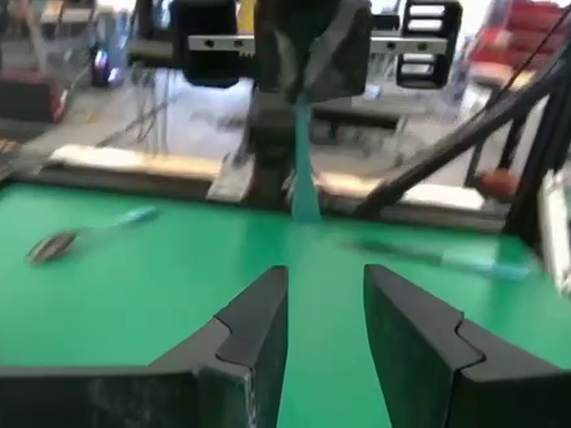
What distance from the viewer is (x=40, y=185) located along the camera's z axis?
0.589m

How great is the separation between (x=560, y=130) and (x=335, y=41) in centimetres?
40.8

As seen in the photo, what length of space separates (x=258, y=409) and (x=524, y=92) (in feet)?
1.815

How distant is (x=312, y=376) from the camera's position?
1.075 feet

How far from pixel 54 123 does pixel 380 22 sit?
370.9 cm

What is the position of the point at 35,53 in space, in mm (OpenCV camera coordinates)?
(-2219, -1428, 3697)

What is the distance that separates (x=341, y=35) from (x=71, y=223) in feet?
1.341

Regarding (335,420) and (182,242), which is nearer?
(335,420)

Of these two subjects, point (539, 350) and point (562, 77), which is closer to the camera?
point (539, 350)

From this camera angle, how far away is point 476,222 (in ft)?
1.936

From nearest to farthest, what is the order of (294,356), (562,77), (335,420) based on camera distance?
(335,420)
(294,356)
(562,77)

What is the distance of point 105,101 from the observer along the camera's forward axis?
13.513 ft

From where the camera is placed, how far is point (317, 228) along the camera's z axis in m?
0.552

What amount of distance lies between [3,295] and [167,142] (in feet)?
9.706

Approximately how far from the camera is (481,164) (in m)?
2.687

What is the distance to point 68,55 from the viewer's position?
13.024 ft

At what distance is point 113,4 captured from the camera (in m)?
4.182

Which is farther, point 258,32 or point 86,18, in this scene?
point 86,18

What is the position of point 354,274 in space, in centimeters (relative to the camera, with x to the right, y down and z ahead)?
(7.7, 6.8, 46.2)

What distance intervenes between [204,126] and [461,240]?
11.103 feet

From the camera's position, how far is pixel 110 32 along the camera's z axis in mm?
4267

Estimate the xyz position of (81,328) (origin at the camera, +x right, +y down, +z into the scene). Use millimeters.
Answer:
(-172, 97, 352)

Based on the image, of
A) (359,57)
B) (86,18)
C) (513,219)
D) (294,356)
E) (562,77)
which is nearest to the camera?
(359,57)
